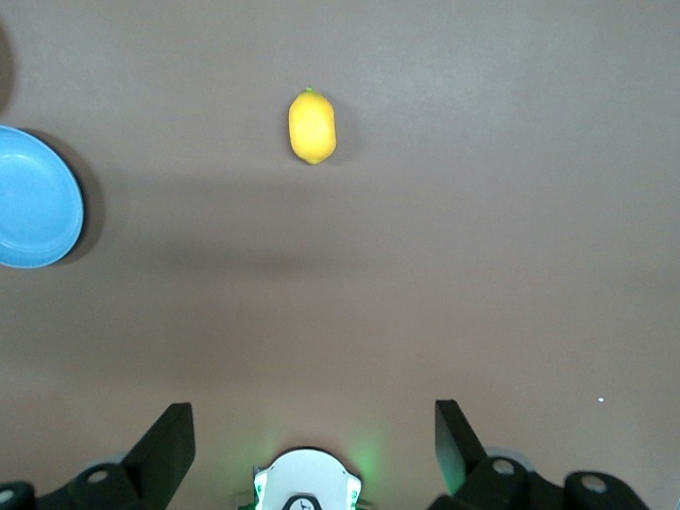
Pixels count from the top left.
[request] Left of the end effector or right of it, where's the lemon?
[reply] left
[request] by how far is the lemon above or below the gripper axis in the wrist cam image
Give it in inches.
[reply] up by 7.4 inches
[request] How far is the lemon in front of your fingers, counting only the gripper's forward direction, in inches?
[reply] about 13.3 inches
